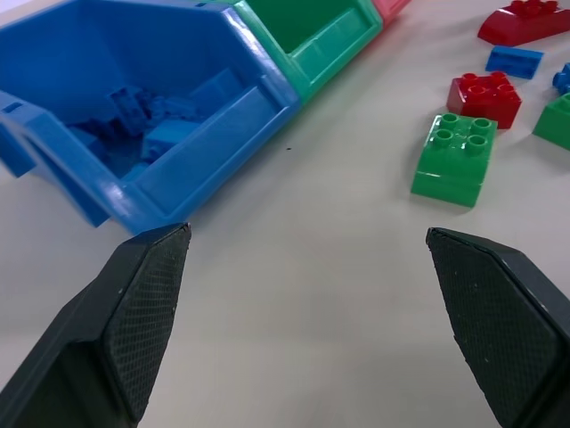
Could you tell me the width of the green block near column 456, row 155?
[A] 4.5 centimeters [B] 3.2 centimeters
[B] 3.2 centimeters
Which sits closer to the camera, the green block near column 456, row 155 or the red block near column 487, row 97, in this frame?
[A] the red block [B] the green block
[B] the green block
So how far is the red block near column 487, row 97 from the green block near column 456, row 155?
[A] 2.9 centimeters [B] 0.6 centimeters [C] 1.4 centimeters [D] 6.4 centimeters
[D] 6.4 centimeters
